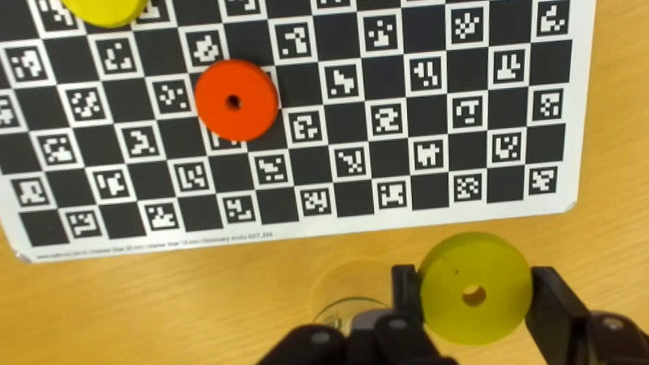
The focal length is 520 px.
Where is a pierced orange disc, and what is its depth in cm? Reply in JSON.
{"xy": [235, 88], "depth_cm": 23.3}
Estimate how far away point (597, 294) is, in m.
0.310
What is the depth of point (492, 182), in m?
0.272
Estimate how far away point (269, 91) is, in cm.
23.5
